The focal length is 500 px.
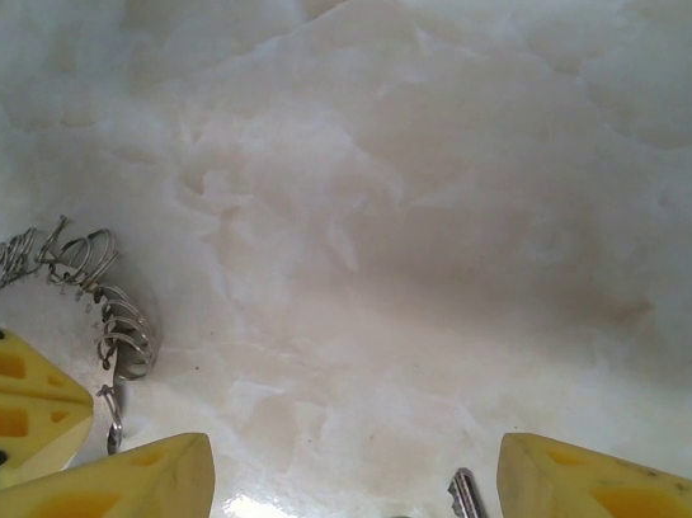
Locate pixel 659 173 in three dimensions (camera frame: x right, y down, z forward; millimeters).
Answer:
(86, -23, 135)

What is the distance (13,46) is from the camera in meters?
0.242

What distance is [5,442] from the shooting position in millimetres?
134

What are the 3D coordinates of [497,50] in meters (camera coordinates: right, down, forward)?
(0.047, -0.064, 0.154)

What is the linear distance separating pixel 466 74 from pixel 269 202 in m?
0.079

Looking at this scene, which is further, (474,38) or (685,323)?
(474,38)

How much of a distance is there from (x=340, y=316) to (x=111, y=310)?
10.3 centimetres

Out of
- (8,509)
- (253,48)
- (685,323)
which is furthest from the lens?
(253,48)

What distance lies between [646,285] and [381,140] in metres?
0.090

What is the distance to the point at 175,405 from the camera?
0.190m

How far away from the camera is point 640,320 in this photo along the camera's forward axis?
0.438ft

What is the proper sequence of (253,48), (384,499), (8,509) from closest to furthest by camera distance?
(8,509) < (384,499) < (253,48)

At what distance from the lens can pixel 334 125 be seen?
17.3cm

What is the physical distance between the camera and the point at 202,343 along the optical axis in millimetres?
187

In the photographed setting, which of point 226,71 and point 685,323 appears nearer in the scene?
point 685,323

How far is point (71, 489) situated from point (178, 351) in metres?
0.123

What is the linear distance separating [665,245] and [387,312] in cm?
8.1

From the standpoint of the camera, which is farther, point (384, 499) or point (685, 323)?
point (384, 499)

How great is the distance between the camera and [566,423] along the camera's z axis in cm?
13.8

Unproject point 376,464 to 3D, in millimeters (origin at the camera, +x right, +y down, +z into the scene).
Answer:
(10, 66, 158)

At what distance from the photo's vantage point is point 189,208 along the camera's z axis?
194mm

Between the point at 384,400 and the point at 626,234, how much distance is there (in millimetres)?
87

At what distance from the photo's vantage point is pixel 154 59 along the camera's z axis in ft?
0.679
